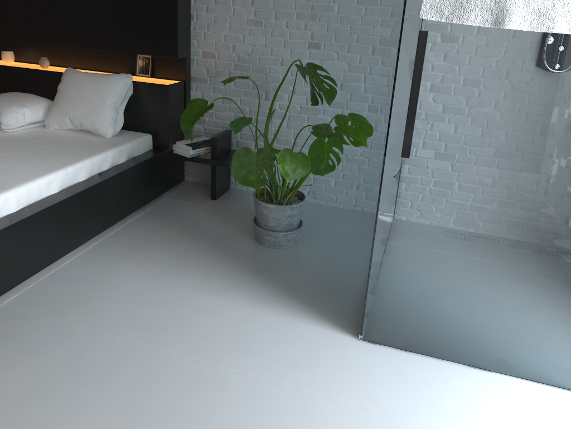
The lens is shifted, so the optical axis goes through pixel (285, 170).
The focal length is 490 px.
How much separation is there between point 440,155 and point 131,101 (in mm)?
2312

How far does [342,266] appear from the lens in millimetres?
2670

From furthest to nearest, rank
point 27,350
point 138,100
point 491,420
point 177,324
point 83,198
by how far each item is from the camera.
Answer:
point 138,100 → point 83,198 → point 177,324 → point 27,350 → point 491,420

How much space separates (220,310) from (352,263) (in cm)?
83

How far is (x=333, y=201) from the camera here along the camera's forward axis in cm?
346

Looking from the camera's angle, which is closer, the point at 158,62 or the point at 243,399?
the point at 243,399

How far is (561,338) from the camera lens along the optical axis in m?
1.83

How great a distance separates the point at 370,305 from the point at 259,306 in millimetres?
538

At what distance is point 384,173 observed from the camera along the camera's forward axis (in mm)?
1840

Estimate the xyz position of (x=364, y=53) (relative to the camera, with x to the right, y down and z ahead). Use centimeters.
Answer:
(50, -73, 311)

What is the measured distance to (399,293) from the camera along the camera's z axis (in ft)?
6.45

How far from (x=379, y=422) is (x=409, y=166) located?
89 cm

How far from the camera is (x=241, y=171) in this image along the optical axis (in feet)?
8.05

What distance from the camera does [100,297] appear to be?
2.26 meters

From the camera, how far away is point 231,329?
82.8 inches

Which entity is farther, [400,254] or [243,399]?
[400,254]

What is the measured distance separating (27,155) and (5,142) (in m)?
0.32

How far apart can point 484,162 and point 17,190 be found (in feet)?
6.67

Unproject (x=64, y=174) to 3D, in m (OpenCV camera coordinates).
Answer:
(-1.16, 0.02, 2.58)

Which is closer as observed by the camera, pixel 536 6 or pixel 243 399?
pixel 536 6

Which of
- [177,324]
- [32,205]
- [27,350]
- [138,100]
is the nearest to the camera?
[27,350]

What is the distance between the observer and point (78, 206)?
2.57m

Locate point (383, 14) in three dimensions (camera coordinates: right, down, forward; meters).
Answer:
(0.60, -0.95, 3.01)
